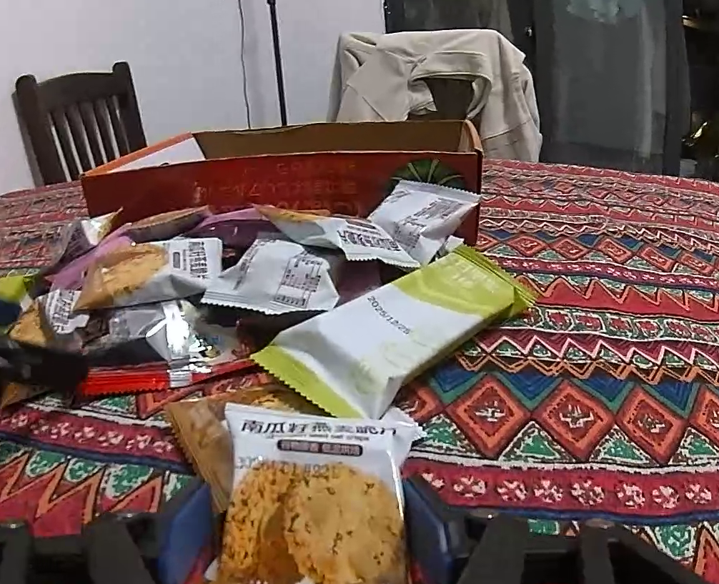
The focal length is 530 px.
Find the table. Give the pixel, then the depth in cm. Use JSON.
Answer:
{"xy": [663, 421], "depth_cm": 19.2}

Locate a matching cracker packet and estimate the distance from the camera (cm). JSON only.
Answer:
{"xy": [316, 507], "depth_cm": 11.9}

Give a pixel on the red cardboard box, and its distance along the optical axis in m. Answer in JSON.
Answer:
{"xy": [291, 178], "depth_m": 0.380}

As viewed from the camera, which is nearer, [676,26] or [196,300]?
[196,300]

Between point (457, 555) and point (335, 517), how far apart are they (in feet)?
0.128

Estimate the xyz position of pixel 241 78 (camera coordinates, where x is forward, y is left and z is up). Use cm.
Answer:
(180.1, 40.8, 79.2)

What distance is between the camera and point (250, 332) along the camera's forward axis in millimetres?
253

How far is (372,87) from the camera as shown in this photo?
129.2 centimetres

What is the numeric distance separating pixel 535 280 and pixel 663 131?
205.3cm

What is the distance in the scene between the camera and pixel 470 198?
0.336m

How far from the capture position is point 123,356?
0.231 m

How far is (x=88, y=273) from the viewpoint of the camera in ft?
0.882

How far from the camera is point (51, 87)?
93.4 cm

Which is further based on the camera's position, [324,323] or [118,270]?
[118,270]

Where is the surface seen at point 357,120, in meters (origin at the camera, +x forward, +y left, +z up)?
(1.316, -0.002, 0.441)

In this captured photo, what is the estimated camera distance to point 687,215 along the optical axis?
48.0cm

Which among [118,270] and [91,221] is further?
[91,221]

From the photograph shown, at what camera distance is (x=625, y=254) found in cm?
36.8

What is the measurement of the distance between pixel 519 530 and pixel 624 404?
146mm

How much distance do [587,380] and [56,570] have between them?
0.711 feet
